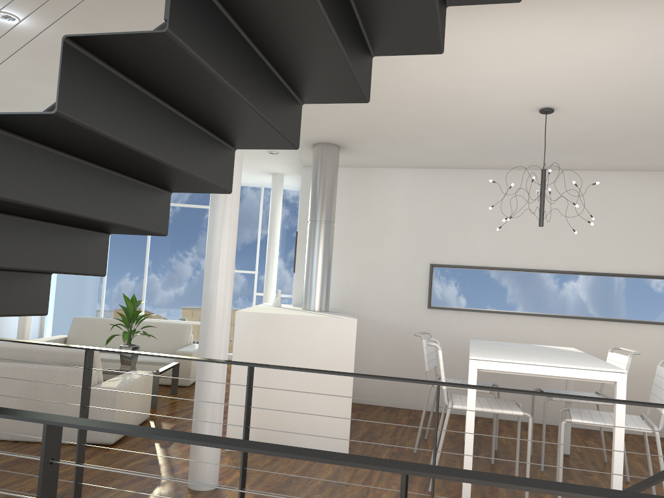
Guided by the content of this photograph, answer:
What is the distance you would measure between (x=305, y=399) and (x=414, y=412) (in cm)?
185

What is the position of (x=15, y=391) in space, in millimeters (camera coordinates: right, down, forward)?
(-1859, 752, 3380)

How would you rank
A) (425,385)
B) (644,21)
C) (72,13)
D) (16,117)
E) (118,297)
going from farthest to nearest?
(118,297)
(425,385)
(72,13)
(644,21)
(16,117)

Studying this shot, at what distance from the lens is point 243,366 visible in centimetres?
351

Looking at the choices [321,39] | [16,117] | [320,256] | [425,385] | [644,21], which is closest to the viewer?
[16,117]

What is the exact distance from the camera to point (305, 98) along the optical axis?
2.00m

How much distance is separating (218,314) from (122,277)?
557 cm

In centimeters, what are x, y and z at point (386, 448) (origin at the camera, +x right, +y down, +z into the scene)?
(36, 121, 378)

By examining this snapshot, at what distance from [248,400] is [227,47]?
4.10ft

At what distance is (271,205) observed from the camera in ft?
22.9

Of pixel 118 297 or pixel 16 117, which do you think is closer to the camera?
pixel 16 117

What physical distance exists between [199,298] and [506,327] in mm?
4418

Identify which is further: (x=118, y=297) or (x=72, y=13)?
(x=118, y=297)

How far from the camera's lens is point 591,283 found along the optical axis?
499 centimetres

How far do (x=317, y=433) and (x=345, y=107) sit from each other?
6.79 ft

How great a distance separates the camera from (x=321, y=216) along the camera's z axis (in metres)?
4.60

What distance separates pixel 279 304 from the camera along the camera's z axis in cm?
500

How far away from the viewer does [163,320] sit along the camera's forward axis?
785 centimetres

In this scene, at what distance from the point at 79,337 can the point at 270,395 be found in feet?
11.1

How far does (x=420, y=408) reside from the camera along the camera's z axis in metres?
5.17

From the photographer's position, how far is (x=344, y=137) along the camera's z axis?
4.45m

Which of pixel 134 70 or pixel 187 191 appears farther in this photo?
pixel 187 191

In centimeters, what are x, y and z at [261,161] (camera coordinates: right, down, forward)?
(-78, -114, 640)
